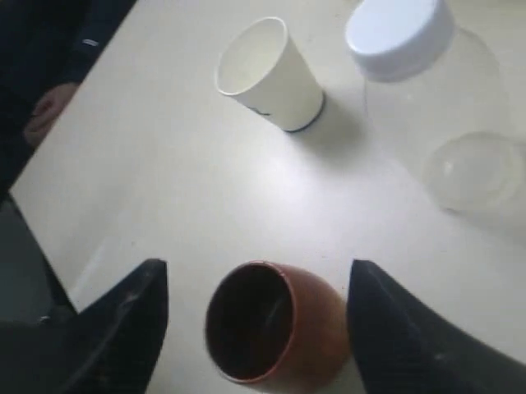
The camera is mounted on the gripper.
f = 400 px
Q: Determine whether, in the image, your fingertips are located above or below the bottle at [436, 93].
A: below
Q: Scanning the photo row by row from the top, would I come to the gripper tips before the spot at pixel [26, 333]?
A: yes
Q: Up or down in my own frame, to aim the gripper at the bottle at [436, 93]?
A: up
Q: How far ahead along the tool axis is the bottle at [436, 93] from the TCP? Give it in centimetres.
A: 7 centimetres
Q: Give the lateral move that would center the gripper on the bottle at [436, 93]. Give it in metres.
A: 0.07 metres right
